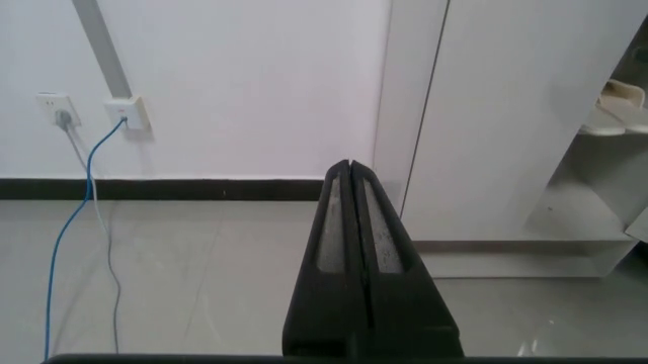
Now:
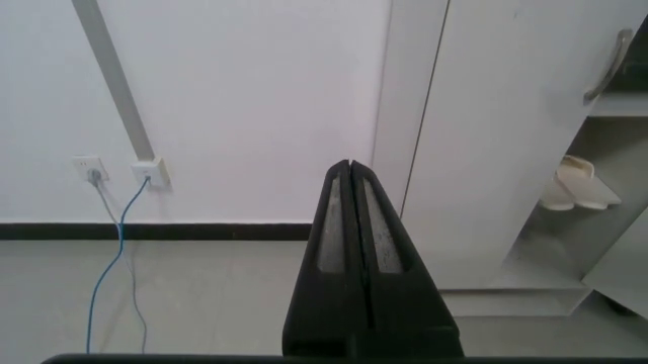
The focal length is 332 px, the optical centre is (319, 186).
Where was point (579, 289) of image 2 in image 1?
[622, 242]
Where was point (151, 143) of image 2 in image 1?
[127, 78]
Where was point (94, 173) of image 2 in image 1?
[63, 115]
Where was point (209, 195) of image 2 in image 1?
[194, 144]
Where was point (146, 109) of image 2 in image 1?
[119, 33]
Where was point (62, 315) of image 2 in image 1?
[25, 277]
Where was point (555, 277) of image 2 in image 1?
[592, 228]
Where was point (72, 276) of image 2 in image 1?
[40, 236]
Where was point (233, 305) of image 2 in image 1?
[221, 267]
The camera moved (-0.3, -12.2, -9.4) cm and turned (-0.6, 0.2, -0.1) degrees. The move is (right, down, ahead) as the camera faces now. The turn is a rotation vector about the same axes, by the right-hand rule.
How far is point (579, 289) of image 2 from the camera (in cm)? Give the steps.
In image 1: (622, 242)
Lens distortion: too large to triangulate
Depth: about 70.9 cm
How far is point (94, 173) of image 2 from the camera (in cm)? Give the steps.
In image 1: (63, 115)
Lens distortion: small
Without the rotation = (63, 115) rotated by (0.6, -0.2, 0.1) degrees = (61, 111)
Parallax in y = 111 - 173 = -62 px
Pixels from centre = 111 - 186 = -75 px
Depth = (focal length * move down - pixels from centre * move ahead) / parallax = (332 * (-12.2) - (-75) * (-9.4)) / (-62) = (-4050.4 - 705) / (-62) = -4755.4 / (-62) = 76.7 cm
